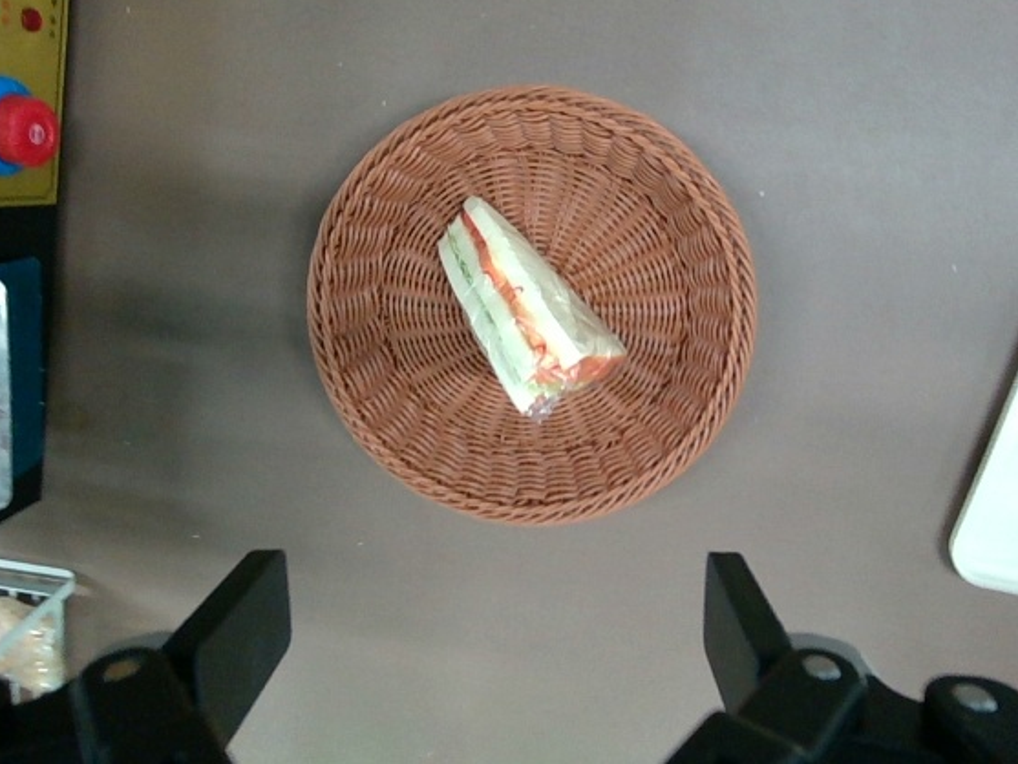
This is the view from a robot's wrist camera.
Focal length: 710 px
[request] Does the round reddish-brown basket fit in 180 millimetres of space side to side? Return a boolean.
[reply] false
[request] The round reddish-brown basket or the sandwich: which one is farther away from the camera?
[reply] Looking at the round reddish-brown basket and the sandwich, the one further back is the round reddish-brown basket.
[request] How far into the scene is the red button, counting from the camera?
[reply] The red button sits 427 millimetres from the camera.
